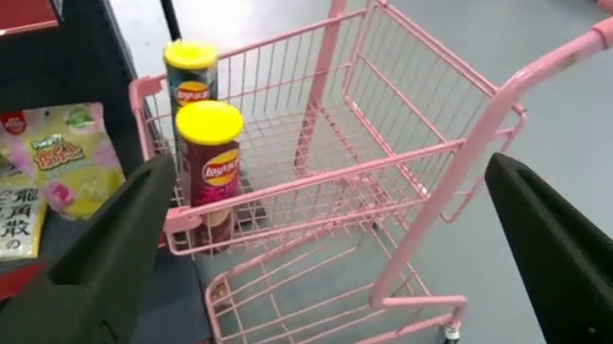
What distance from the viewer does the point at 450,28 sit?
2.200 m

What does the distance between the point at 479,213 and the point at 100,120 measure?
3.620 ft

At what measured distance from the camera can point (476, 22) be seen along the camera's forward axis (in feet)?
7.370

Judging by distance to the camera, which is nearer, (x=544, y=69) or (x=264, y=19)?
(x=544, y=69)

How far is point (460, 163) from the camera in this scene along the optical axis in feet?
1.663

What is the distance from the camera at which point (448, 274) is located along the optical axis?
116.1 cm

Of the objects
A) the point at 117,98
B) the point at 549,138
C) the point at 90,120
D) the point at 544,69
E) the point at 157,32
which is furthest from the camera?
the point at 157,32

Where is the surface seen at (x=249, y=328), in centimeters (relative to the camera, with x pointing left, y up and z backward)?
(14.1, -39.1, -101.5)

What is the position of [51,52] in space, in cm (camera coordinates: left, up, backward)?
(45.2, 21.2, -72.5)

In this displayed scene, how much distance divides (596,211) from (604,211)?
28 millimetres

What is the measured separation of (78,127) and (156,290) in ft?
1.749

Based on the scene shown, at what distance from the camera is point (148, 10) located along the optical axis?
2.103 metres

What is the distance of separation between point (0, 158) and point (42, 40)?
0.868ft

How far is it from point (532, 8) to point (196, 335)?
2430mm

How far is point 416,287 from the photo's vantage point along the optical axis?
111.6 cm

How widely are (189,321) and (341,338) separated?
1.226 feet

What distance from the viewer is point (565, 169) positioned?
148.5cm

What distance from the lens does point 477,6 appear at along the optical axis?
236.4 centimetres

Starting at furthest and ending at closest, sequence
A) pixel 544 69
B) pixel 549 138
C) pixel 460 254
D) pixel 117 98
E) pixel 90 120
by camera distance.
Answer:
pixel 549 138 → pixel 460 254 → pixel 117 98 → pixel 90 120 → pixel 544 69

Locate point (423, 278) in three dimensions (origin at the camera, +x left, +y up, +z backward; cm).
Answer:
(-32.6, -29.7, -115.0)

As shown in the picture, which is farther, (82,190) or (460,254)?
(460,254)

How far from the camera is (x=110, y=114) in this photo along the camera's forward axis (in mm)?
837
